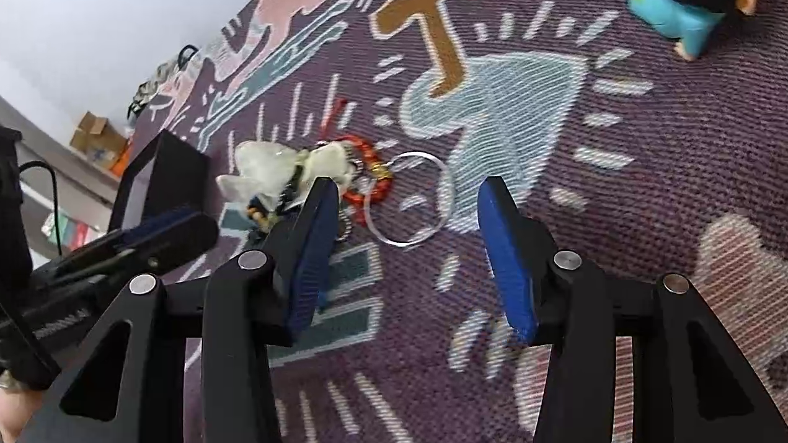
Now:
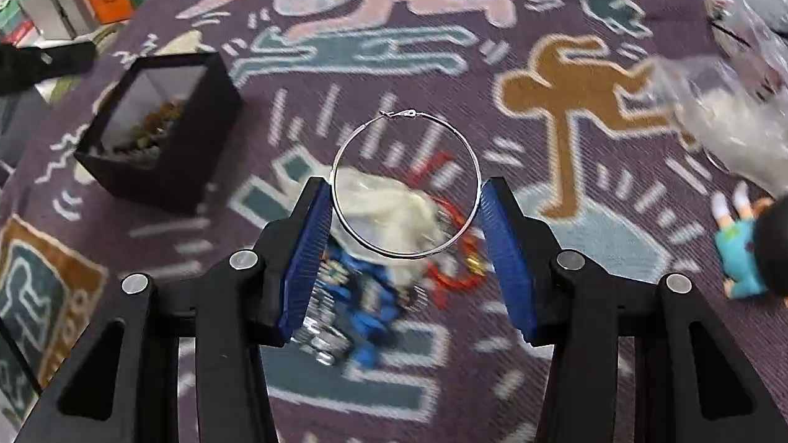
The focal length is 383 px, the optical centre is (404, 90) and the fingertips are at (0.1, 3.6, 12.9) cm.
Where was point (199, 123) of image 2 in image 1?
[172, 185]
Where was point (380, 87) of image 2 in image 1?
[291, 83]
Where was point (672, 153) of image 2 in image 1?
out of view
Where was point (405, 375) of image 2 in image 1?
[353, 302]
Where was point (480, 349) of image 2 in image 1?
[409, 248]
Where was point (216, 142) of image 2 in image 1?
[195, 196]
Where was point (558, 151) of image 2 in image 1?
[434, 38]
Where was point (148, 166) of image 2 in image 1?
[146, 236]
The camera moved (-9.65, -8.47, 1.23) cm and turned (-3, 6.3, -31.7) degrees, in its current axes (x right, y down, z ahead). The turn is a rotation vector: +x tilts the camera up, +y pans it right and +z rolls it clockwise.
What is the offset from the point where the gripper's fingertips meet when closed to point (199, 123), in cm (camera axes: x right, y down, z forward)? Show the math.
Same point in image 1: (172, 185)
Lens distortion: too large to triangulate
Estimated depth ≈ 25.3 cm
Right of the camera ≈ -15.1 cm
Down from the camera ≈ 2.4 cm
Offset = (right, down, depth) - fingertips = (-15.1, 2.4, 25.3) - (0.1, 3.6, 12.9) = (-15.2, -1.2, 12.4) cm
Is that point where the fingertips would close? no
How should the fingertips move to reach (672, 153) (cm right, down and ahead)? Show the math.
Same point in image 1: out of view, so can't triangulate
Estimated depth ≈ 23.7 cm
Right of the camera ≈ 20.6 cm
Down from the camera ≈ 4.8 cm
Offset = (right, down, depth) - fingertips = (20.6, 4.8, 23.7) - (0.1, 3.6, 12.9) = (20.5, 1.2, 10.8) cm
Is that point where the fingertips would close? no
